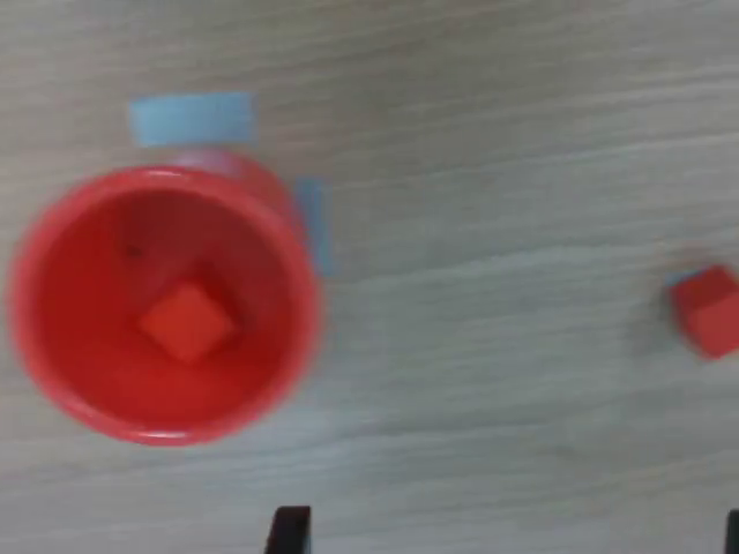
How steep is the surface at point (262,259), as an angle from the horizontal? about 12°
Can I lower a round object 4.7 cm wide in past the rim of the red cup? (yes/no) yes
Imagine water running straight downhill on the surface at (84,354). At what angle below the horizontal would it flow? about 87°
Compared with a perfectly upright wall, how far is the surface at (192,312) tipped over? about 89°
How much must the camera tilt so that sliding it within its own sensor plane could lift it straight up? about 68°
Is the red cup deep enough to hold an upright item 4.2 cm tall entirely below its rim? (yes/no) yes
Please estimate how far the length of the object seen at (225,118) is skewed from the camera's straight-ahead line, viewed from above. about 87°
